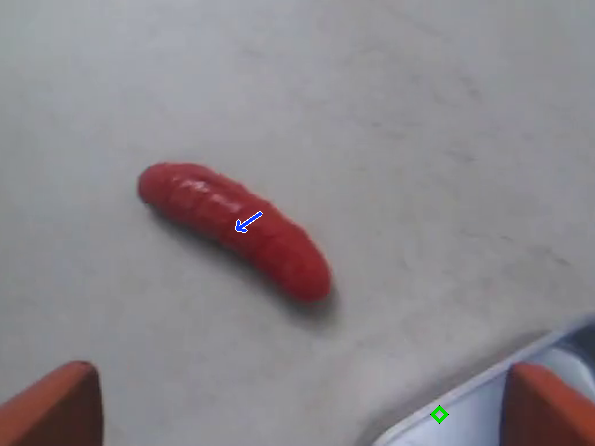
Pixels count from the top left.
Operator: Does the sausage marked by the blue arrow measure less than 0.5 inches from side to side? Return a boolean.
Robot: false
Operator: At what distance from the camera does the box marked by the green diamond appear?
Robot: The box marked by the green diamond appears at a camera distance of 10.1 inches.
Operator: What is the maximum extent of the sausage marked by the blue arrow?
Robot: The estimated length of the sausage marked by the blue arrow is 3.6 inches.
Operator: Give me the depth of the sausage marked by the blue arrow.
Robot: Looking through the camera, the sausage marked by the blue arrow is about 9.3 inches away.
